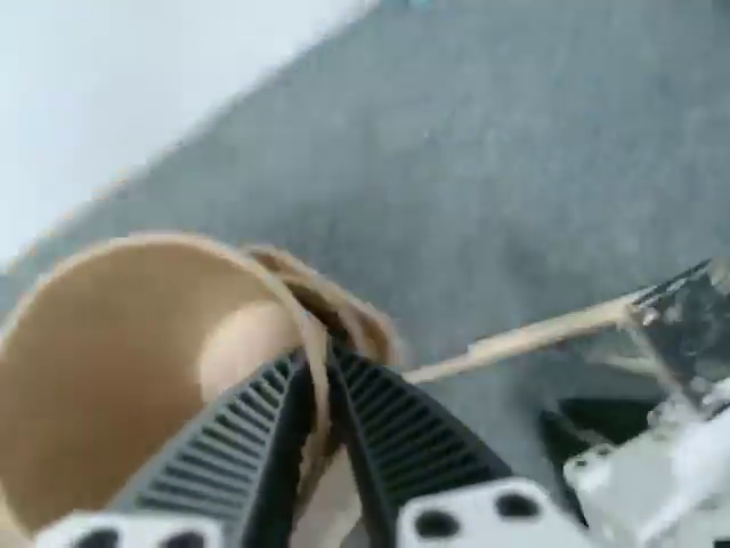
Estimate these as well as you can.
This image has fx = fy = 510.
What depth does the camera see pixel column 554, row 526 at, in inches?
2.8 in
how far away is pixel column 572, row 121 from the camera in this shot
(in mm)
350 mm
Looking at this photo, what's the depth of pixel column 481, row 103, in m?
0.363 m
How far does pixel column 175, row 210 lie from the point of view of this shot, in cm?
35.8 cm
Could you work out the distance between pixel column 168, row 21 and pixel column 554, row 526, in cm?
37.9 cm
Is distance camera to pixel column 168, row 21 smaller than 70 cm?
yes
